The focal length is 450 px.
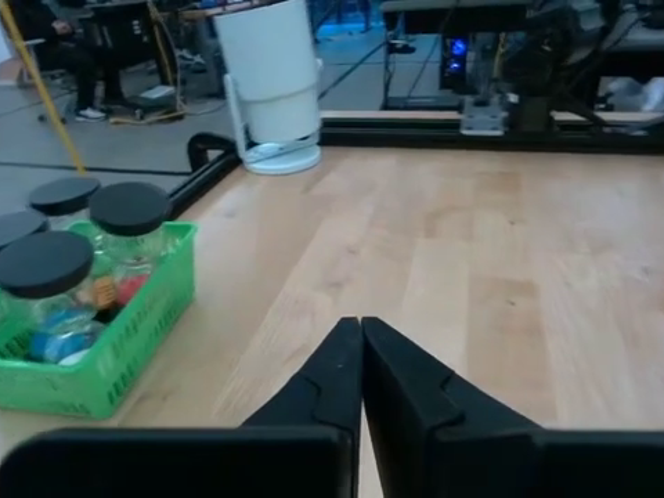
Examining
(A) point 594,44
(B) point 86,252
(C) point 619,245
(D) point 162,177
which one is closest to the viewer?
(B) point 86,252

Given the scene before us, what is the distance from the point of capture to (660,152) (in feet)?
1.720

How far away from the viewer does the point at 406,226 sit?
427mm

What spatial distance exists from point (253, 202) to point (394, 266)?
19.3 cm

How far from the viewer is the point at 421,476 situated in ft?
0.206

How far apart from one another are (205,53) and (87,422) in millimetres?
4398

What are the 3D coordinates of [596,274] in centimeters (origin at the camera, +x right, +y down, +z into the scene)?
(20.0, 1.9, 34.5)

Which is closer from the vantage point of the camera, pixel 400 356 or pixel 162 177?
pixel 400 356

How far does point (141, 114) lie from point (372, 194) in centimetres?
370.6

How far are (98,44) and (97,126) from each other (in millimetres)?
667

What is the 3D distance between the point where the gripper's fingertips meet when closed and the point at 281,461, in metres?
0.075

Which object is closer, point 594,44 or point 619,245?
point 619,245

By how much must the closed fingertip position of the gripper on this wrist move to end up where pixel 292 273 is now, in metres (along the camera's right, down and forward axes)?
(-0.039, 0.000, 0.261)

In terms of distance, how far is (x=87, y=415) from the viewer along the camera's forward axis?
0.250m

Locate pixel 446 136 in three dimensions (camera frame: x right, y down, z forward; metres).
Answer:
(0.146, -0.145, 0.585)

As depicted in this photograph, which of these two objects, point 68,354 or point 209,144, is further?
point 209,144

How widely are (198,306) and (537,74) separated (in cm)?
46.4

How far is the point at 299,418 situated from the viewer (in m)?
0.060

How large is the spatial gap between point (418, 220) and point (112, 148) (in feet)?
10.501

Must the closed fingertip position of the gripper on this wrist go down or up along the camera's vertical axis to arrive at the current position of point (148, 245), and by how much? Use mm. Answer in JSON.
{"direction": "up", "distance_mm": 22}

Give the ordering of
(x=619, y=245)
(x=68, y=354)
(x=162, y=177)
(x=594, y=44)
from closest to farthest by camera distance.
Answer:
1. (x=68, y=354)
2. (x=619, y=245)
3. (x=594, y=44)
4. (x=162, y=177)

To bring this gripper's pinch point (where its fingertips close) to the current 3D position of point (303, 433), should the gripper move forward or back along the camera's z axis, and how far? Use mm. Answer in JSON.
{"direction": "back", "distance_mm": 75}

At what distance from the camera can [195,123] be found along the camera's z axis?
344.7 cm

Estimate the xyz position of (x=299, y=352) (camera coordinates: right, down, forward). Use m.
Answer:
(-0.022, 0.068, 0.293)

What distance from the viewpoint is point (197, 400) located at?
0.263 metres

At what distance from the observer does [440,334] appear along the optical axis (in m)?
0.301

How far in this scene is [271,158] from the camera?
1.853 feet
